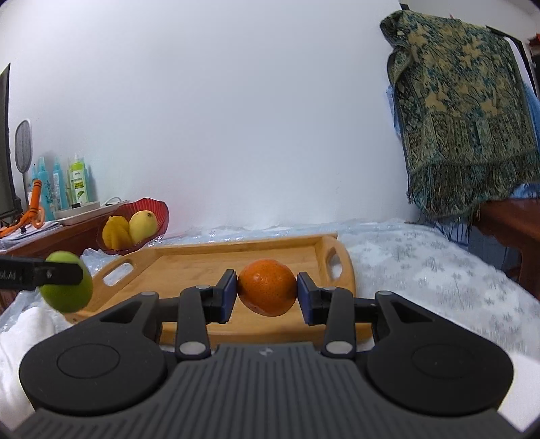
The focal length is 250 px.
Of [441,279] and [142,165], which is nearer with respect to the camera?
[441,279]

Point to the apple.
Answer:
[68, 287]

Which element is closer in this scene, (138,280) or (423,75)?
(138,280)

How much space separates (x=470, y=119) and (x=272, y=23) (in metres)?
0.687

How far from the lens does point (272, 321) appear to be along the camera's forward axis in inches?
9.47

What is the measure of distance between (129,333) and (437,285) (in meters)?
0.337

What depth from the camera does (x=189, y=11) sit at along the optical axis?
0.650 metres

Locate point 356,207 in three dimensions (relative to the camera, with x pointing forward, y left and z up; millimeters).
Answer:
(743, -274, 25)

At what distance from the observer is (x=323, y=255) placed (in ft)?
1.201

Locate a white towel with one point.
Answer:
[20, 338]

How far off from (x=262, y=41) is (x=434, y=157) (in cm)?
61.3

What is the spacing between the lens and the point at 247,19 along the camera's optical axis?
0.644 metres

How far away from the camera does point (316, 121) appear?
0.702 metres

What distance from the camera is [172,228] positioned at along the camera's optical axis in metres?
0.837

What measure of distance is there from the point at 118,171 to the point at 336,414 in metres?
0.991

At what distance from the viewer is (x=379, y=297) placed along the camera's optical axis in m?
0.088

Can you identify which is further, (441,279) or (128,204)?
(128,204)

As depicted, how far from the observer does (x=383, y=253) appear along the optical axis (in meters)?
0.391

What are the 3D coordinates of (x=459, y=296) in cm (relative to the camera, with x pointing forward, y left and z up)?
(22.9, -23.4, -9.9)
